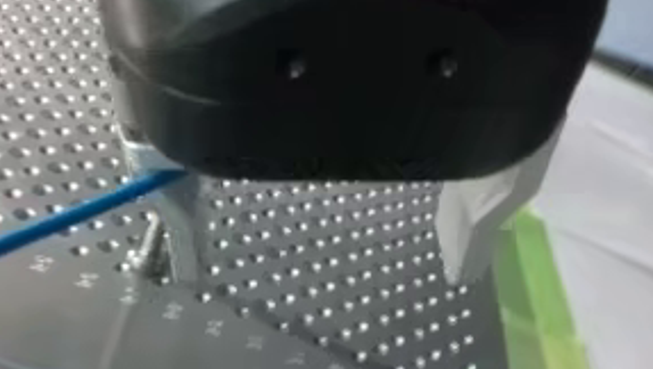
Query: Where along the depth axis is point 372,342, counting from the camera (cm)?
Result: 33.8 cm.
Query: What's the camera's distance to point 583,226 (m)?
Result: 0.530 m.
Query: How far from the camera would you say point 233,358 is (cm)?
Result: 29.5 cm.
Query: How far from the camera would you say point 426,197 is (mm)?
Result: 467 mm.
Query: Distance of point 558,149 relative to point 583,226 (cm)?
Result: 12.6 cm.
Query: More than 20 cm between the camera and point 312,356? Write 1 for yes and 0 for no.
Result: 1
